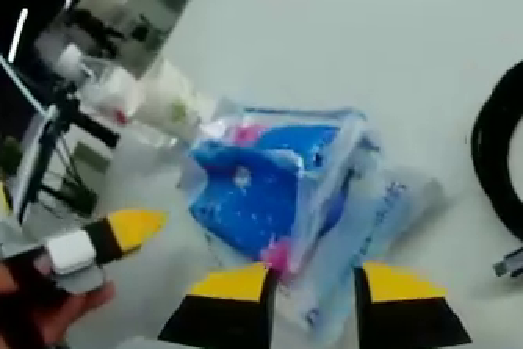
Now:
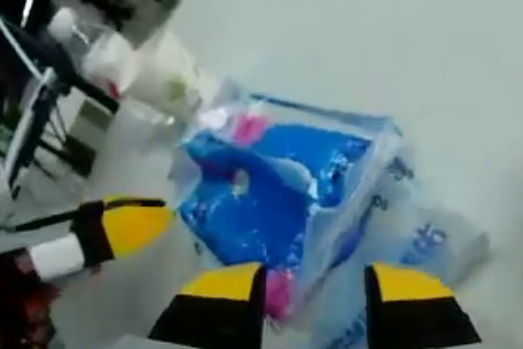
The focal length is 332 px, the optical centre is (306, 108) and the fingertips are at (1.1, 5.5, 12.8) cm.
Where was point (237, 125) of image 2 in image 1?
[235, 134]
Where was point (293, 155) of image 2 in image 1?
[286, 146]
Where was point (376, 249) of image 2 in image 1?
[355, 210]
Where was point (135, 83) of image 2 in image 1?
[140, 108]
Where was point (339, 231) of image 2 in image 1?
[324, 197]
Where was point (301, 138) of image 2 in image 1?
[290, 134]
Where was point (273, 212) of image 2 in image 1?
[271, 194]
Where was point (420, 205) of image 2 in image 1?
[386, 170]
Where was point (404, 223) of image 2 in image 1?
[375, 185]
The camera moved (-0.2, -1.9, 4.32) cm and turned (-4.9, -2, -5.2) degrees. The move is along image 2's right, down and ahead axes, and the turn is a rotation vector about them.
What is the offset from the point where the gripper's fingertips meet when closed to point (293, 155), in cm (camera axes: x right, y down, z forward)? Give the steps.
Match in image 1: (286, 146)
Lens distortion: small
Corrected for the turn = (286, 146) rotated by (4.9, 2, 5.2) degrees = (296, 116)
Disparity in y = 116 − 155 = -39 px
Pixels from centre = 116 − 108 = 8 px
Depth = (focal length × move down − pixels from centre × move ahead) ÷ disparity = (332 × (-1.9) − 8 × 4.32) ÷ (-39) = (-630.8 − 34.56) ÷ (-39) = -665.36 ÷ (-39) = 17.1 cm
Right of the camera = (x − centre x) × depth ÷ focal length = (293 − 306) × 17.1 ÷ 332 = -0.7 cm
Down from the camera = (y − centre y) × depth ÷ focal length = (155 − 108) × 17.1 ÷ 332 = 2.4 cm
Offset = (right, down, depth) − fingertips = (-0.7, 2.4, 17.1) − (1.1, 5.5, 12.8) = (-1.8, -3.1, 4.3) cm
Is that point where the fingertips would close? no
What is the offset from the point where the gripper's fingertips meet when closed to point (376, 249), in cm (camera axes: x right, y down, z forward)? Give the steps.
Match in image 1: (355, 210)
Lens distortion: too large to triangulate
Depth by eye ≈ 13.6 cm
Right of the camera ≈ 3.1 cm
Down from the camera ≈ 6.3 cm
Offset = (right, down, depth) − fingertips = (3.1, 6.3, 13.6) − (1.1, 5.5, 12.8) = (2.0, 0.8, 0.8) cm
Is that point where the fingertips would close? maybe
